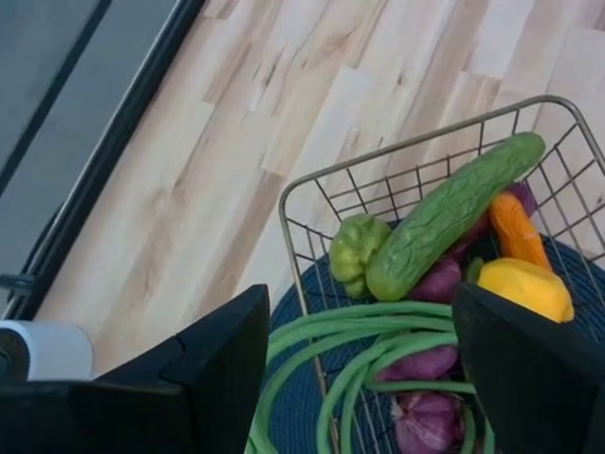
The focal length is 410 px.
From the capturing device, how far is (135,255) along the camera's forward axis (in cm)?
48.9

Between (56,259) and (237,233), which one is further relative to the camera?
(56,259)

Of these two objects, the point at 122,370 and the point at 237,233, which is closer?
the point at 122,370

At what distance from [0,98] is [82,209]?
6.334 feet

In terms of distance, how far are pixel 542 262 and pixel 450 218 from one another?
9.0cm

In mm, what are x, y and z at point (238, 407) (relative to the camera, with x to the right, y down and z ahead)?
(-12, 36, 80)

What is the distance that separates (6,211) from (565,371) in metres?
2.146

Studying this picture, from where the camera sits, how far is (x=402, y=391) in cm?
31.0

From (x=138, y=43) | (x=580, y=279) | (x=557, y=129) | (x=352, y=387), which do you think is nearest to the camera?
(x=352, y=387)

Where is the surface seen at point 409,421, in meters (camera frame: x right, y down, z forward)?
(0.079, 0.143, 0.294)

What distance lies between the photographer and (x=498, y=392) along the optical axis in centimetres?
8.1

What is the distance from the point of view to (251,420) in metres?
0.088

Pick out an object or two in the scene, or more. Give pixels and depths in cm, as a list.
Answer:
- cucumber (451, 213): 27.9 cm

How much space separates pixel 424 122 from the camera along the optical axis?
1.410ft

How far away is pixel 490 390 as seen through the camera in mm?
84

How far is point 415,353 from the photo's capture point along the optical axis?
29.1 centimetres

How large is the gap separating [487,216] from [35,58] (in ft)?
7.549

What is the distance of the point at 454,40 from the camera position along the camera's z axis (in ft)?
1.461
